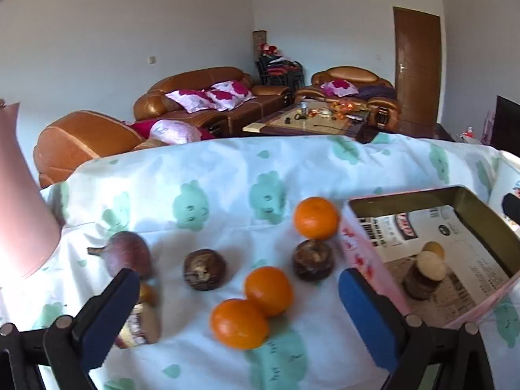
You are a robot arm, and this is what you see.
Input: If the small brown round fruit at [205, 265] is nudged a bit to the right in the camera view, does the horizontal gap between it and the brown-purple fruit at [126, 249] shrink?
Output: no
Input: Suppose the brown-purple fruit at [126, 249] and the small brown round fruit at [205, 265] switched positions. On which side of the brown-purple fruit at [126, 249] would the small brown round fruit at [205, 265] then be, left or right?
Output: left
